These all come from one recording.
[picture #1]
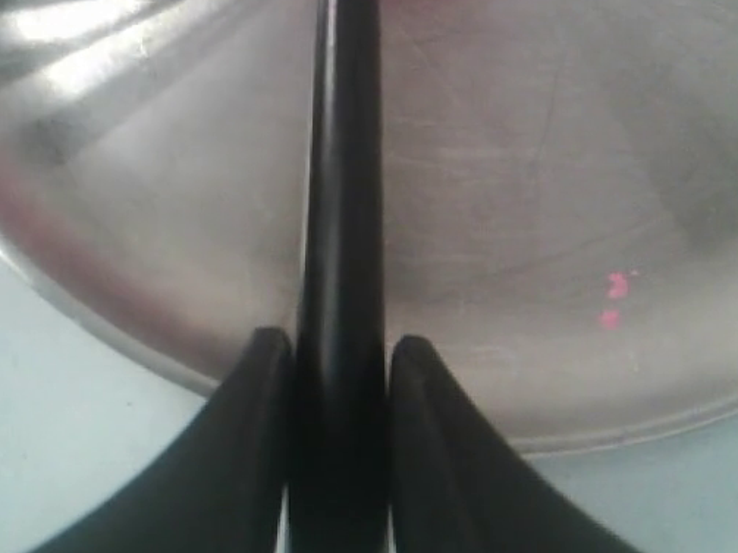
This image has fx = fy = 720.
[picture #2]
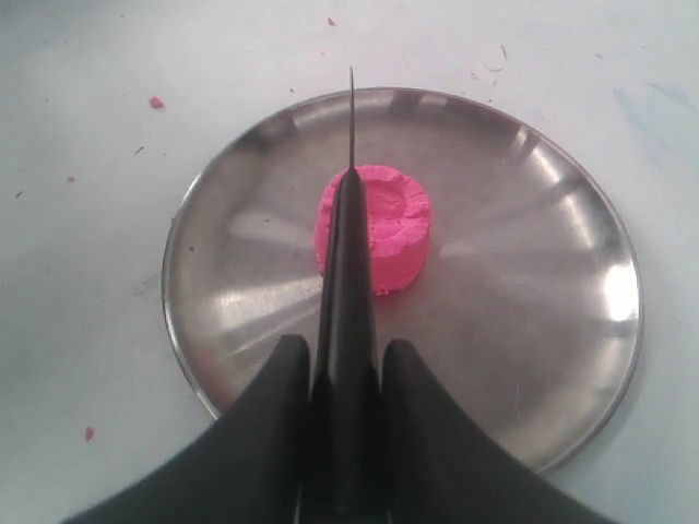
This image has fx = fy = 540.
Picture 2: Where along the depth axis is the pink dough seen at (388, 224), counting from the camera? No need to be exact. 282 millimeters
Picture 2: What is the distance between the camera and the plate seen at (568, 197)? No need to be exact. 325 millimeters
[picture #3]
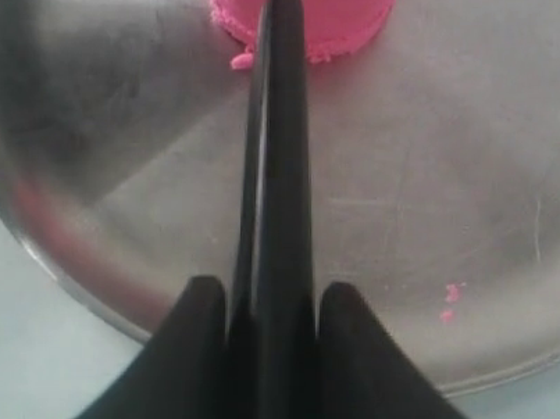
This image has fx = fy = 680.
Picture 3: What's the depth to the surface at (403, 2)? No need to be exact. 228 millimeters
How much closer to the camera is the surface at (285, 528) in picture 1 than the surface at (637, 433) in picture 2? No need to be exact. 190 millimeters
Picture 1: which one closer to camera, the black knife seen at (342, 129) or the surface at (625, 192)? The black knife seen at (342, 129)
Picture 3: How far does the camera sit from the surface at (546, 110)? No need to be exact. 216 millimeters
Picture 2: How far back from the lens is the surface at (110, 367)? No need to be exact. 285 millimeters
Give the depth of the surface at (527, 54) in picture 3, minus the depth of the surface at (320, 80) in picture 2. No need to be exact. -179 millimeters
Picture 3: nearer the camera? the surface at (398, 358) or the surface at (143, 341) The surface at (398, 358)
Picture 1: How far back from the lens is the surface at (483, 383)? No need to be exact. 140 millimeters
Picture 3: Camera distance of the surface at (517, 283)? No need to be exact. 199 millimeters
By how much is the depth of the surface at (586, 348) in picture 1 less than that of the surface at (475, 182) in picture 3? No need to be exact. 69 millimeters
